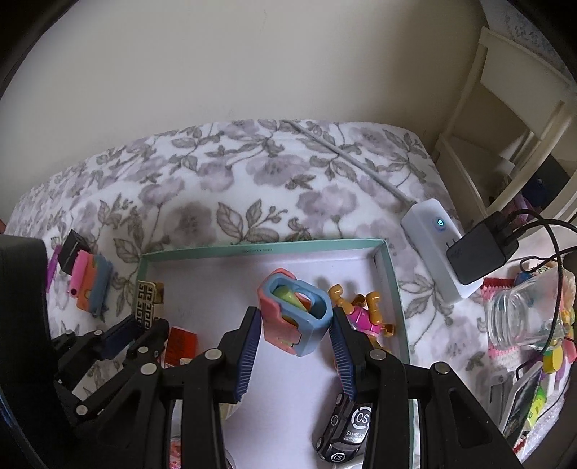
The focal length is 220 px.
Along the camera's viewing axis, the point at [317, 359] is 17 centimetres out.
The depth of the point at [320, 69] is 26 centimetres.
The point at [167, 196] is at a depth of 25 centimetres.
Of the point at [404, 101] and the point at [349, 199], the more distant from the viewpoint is the point at [404, 101].
